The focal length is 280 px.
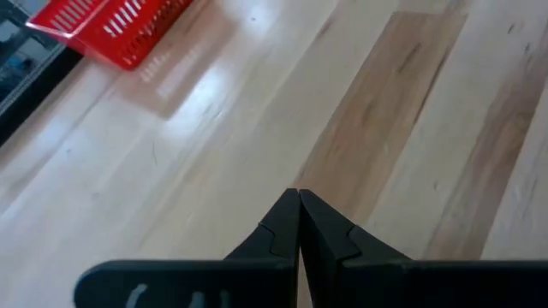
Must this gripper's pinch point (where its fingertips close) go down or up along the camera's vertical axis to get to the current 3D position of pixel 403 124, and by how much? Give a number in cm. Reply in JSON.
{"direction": "up", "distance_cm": 3.7}

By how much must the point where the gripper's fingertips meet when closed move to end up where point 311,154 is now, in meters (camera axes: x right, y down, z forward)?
(0.010, -0.021, 0.050)

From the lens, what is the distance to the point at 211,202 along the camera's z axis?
6.54 inches

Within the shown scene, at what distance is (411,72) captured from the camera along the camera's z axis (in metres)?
0.16

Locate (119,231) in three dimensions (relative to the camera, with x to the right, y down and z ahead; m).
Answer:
(-0.102, 0.049, 0.179)

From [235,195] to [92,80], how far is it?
0.765 ft

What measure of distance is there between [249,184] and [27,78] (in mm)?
323

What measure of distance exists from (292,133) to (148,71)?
6.71 inches

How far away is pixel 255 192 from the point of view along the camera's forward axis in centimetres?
16.0

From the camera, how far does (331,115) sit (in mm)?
168

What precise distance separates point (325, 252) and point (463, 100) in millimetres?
127

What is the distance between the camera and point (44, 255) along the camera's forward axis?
192 mm

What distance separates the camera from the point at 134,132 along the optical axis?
224mm

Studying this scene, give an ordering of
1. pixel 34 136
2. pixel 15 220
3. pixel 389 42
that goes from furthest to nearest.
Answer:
1. pixel 34 136
2. pixel 15 220
3. pixel 389 42

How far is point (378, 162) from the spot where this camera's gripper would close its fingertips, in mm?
57

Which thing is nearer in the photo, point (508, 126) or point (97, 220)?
point (508, 126)

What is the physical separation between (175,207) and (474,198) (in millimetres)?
159

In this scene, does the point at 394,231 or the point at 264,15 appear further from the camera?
the point at 264,15

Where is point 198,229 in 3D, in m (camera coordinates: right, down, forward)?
(-0.045, 0.042, 0.160)

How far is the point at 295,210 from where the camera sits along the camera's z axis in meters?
0.09

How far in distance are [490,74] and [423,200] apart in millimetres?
81

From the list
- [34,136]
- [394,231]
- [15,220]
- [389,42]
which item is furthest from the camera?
[34,136]

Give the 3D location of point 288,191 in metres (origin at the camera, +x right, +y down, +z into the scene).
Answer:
(0.005, 0.012, 0.101)

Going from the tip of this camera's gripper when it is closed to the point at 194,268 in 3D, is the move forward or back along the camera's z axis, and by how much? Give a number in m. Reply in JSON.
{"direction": "back", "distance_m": 0.075}

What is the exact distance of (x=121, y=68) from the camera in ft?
0.86

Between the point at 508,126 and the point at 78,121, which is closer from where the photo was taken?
the point at 508,126

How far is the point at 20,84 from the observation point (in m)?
0.31
